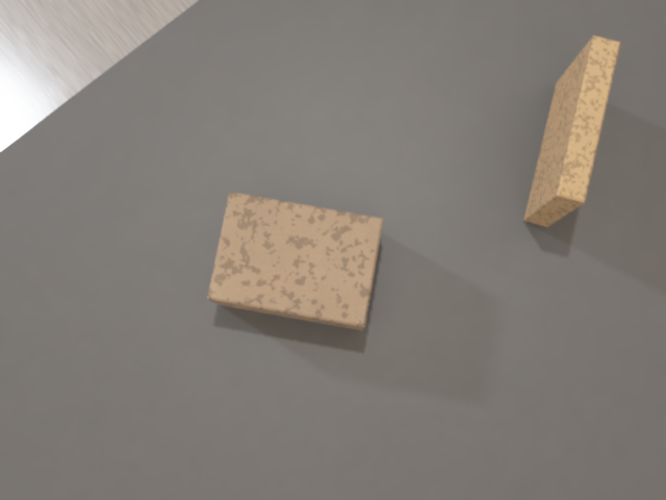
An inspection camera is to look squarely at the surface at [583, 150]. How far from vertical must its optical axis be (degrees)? 0
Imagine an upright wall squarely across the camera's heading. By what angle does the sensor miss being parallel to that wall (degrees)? 81
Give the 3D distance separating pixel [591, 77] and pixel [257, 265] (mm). 144
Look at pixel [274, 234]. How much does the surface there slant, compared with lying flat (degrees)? 0
